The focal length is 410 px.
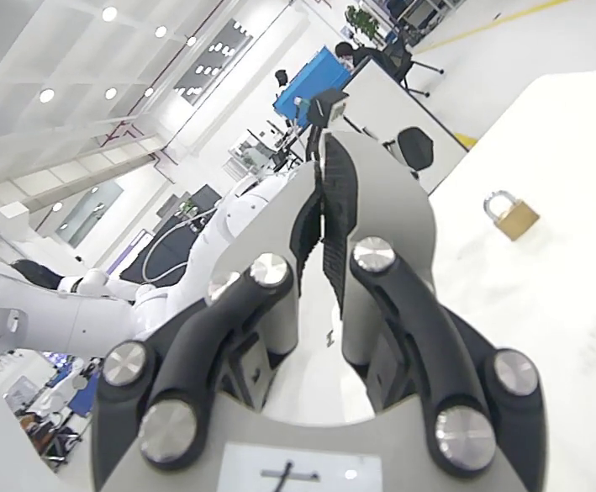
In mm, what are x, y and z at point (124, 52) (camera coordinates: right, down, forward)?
(-2340, -2590, 4981)

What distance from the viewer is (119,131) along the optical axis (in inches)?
247.96

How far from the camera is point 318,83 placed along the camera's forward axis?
2.268 m

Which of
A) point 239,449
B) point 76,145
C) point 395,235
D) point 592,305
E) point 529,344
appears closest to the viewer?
point 239,449

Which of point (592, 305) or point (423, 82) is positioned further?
point (423, 82)

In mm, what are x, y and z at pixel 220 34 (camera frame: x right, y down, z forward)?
(-1258, -3495, 6117)

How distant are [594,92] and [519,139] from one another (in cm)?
12.3

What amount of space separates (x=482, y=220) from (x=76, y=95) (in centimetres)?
576.9

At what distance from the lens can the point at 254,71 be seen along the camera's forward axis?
614.9 centimetres

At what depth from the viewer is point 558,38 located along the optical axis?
2.430 metres

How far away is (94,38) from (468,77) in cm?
425.1

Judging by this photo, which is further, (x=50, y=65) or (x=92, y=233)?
(x=92, y=233)

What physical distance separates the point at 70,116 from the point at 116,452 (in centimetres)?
626.0

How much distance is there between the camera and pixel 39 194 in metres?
5.408

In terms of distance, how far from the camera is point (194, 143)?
628.1 cm

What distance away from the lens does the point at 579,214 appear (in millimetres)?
417

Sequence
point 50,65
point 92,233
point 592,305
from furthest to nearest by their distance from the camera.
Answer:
point 92,233 > point 50,65 > point 592,305

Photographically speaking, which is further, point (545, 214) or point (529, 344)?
point (545, 214)

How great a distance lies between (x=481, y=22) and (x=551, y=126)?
4993mm

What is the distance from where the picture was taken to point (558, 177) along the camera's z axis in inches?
18.76

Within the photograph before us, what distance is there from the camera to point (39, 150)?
5.199m

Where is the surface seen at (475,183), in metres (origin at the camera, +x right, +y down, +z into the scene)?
(0.295, -0.101, 0.642)
